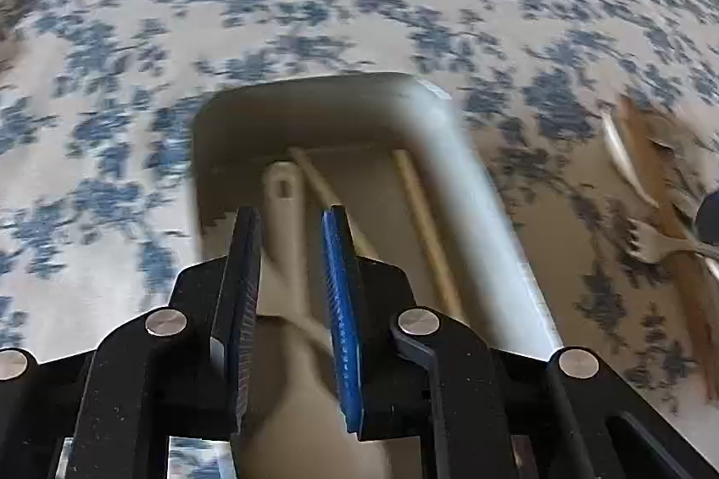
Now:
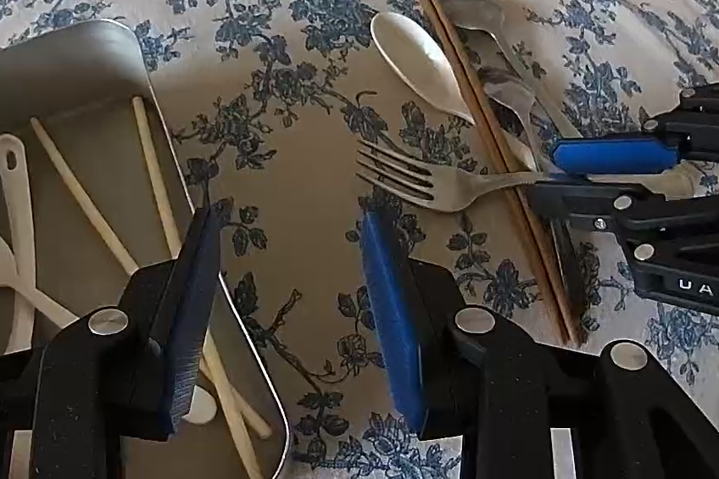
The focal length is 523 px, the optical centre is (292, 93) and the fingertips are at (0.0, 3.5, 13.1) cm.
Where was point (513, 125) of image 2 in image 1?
[689, 228]
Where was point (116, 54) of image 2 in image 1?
[404, 108]
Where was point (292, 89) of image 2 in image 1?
[531, 170]
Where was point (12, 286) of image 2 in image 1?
[285, 318]
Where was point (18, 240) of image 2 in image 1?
[289, 271]
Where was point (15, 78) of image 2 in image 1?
[300, 107]
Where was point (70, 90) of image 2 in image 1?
[342, 129]
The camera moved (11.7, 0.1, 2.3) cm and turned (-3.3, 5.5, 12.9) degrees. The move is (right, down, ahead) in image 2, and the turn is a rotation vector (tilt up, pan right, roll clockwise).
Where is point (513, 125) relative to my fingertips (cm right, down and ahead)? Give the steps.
Same point in image 1: (689, 228)
Lens distortion: too large to triangulate
Depth by eye: about 24.6 cm
Right of the camera: about 11.1 cm
Down from the camera: about 1.6 cm
Offset = (right, down, depth) - fingertips = (11.1, 1.6, 24.6) - (0.0, 3.5, 13.1) = (11.1, -1.9, 11.5) cm
If I closed now, would that point be between the fingertips? no
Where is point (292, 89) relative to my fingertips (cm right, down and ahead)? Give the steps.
Same point in image 1: (531, 170)
Lens distortion: too large to triangulate
Depth by eye: about 27.0 cm
Right of the camera = (x - centre x) * depth / focal length = (292 - 292) * 27.0 / 523 = 0.0 cm
Down from the camera = (y - centre y) * depth / focal length = (89 - 93) * 27.0 / 523 = -0.2 cm
Offset = (right, down, depth) - fingertips = (0.0, -0.2, 27.0) - (0.0, 3.5, 13.1) = (0.0, -3.7, 13.9) cm
If I closed now, would that point be between the fingertips? no
